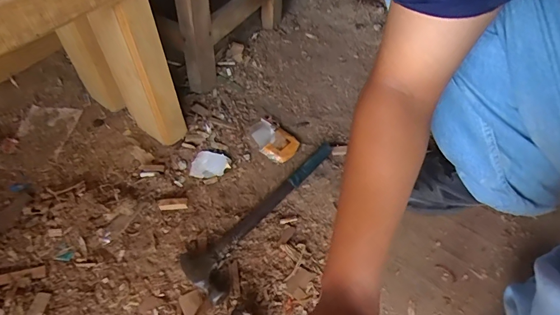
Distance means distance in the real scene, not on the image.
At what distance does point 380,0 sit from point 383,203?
0.900 m

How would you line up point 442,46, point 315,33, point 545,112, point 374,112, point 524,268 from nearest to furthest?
point 442,46, point 374,112, point 545,112, point 524,268, point 315,33

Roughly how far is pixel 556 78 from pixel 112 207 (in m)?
0.663

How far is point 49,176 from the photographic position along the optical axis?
2.328 ft

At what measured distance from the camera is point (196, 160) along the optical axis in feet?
2.278

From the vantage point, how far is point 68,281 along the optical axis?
57.9cm

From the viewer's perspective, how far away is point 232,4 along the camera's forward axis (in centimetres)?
77.9

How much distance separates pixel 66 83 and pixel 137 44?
17.50 inches

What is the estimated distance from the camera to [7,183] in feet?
2.287

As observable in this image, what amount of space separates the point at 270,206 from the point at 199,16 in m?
0.364

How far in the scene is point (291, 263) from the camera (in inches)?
22.35

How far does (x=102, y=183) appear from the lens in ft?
2.260

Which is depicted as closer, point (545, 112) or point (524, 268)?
point (545, 112)

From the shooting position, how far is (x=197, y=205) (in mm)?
644

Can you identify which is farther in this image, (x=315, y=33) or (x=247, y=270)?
(x=315, y=33)

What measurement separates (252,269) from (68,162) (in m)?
0.443

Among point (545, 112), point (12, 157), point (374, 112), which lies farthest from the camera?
point (12, 157)

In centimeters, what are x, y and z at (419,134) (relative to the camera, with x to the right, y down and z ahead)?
(14.6, -2.4, 38.0)

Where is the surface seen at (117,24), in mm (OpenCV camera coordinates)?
(-240, -196, 535)

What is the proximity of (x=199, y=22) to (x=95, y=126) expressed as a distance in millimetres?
334

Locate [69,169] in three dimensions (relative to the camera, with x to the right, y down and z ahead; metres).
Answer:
(-0.416, 0.024, 0.716)

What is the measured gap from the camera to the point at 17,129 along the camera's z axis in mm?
807

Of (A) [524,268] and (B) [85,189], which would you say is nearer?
(A) [524,268]
